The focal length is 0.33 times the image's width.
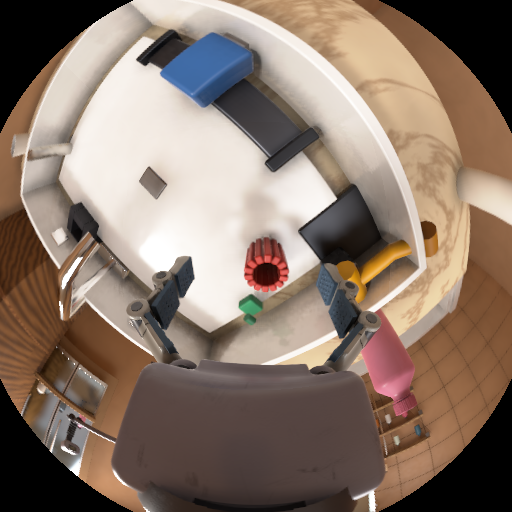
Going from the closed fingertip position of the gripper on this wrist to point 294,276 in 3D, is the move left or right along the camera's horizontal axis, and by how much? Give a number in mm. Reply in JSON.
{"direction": "right", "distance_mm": 49}

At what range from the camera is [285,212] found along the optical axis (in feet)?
0.576

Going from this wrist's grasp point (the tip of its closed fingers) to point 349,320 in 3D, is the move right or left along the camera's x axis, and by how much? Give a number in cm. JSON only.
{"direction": "right", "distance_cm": 5.4}

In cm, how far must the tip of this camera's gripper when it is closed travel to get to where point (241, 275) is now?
7.8

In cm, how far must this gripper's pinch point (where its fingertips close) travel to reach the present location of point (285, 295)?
12.1

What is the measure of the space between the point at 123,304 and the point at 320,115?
13.24 inches

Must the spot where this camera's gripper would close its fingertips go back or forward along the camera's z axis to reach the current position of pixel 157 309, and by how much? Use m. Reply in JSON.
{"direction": "back", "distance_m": 0.057}

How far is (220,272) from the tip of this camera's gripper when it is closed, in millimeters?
86

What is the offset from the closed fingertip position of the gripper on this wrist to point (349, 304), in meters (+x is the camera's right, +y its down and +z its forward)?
(0.056, 0.017, -0.049)

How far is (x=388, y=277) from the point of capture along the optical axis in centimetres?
14.2

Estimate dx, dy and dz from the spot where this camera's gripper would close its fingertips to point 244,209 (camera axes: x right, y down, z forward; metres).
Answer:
(-0.012, -0.061, 0.036)

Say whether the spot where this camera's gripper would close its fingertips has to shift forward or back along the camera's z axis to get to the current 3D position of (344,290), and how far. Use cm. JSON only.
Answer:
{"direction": "back", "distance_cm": 3.7}

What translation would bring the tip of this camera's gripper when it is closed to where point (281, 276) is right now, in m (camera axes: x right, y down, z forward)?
(0.024, 0.007, 0.023)

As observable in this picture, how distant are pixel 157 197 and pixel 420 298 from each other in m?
0.530

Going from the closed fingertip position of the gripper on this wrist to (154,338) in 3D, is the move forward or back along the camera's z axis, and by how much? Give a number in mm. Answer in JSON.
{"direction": "back", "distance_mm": 77}

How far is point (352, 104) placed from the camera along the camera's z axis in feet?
0.207

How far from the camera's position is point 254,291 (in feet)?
0.740

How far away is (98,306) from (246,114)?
298 mm

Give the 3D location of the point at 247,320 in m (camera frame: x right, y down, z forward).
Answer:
(-0.011, 0.080, 0.201)

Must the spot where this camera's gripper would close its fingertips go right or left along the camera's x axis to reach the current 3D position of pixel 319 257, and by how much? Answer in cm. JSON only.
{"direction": "right", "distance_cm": 7.7}
